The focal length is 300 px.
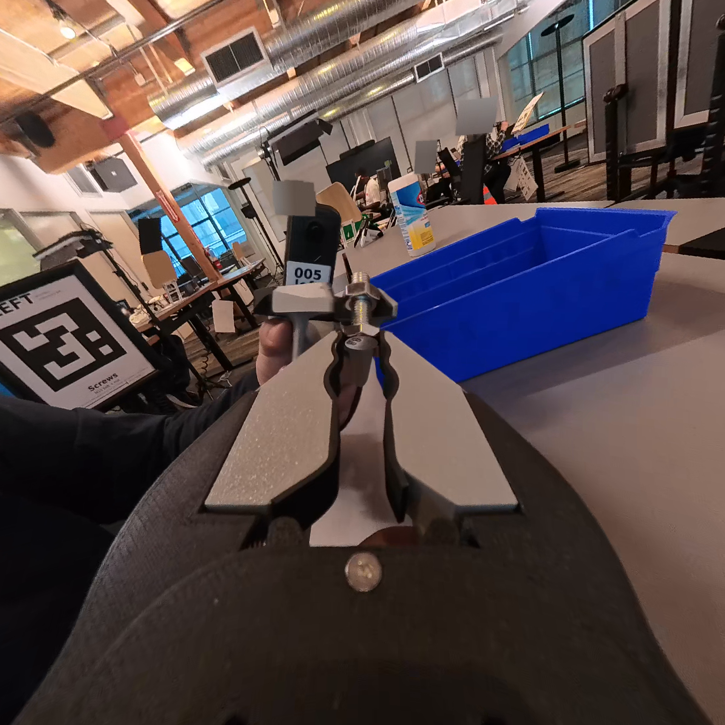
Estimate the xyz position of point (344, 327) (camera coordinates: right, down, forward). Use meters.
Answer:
(-0.008, -0.016, 0.140)

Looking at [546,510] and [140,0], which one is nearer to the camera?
[546,510]

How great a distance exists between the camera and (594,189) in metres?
3.522

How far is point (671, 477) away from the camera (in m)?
0.189

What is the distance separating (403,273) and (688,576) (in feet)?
1.371

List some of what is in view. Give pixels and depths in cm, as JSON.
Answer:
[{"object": "wipes canister", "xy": [412, 215], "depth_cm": 86.2}, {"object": "grey tabletop", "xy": [588, 431], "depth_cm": 23.5}, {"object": "blue bin", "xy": [529, 290], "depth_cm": 28.5}]

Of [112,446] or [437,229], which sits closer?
[112,446]

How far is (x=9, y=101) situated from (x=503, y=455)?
561.9 cm

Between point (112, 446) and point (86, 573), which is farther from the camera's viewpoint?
point (112, 446)

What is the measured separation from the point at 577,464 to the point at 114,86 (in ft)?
18.601

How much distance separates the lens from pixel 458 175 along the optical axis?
4.100 meters

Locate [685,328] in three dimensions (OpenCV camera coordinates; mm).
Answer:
(302, -32, 284)

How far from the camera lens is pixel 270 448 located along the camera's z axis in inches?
2.98

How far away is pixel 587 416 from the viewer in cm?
24.7

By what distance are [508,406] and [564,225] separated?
0.906ft

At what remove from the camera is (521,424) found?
265mm

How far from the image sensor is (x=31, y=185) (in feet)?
12.213

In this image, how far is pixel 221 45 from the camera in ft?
10.668
